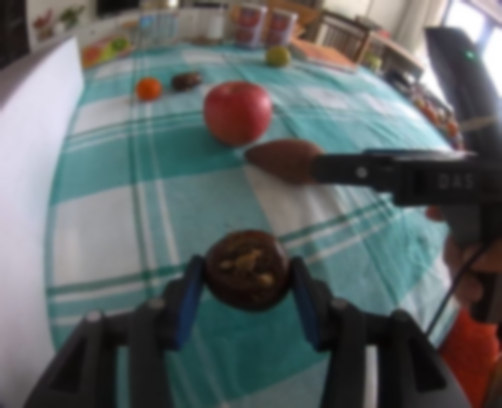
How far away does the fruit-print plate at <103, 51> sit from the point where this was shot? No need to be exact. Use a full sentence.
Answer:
The camera is separated from the fruit-print plate at <103, 51> by 28 cm.
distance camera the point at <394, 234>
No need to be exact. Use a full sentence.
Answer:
Relative to the camera, the point at <394, 234> sits at a depth of 19 cm.
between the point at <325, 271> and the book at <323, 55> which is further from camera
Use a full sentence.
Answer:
Measured from the camera, the farther of the point at <325, 271> and the book at <323, 55> is the book at <323, 55>.
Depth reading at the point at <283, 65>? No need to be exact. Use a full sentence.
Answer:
From the viewpoint of this photo, the point at <283, 65> is 38 cm away.
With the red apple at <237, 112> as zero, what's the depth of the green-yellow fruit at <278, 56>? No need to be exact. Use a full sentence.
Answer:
Relative to the camera, the green-yellow fruit at <278, 56> is deeper than the red apple at <237, 112> by 19 cm.
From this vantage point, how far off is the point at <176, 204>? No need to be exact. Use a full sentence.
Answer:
From the lens, the point at <176, 204> is about 16 cm away.
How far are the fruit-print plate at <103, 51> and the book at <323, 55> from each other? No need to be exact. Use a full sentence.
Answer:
The segment joining the fruit-print plate at <103, 51> and the book at <323, 55> has a length of 54 cm.
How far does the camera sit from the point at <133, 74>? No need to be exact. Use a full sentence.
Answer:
The point at <133, 74> has a depth from the camera of 28 cm.
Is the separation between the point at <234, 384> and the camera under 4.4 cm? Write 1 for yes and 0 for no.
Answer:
0
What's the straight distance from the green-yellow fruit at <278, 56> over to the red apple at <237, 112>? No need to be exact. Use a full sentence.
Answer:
distance from the green-yellow fruit at <278, 56> to the red apple at <237, 112> is roughly 29 cm
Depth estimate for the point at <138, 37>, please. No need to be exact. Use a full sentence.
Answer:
The point at <138, 37> appears at a camera distance of 33 cm.
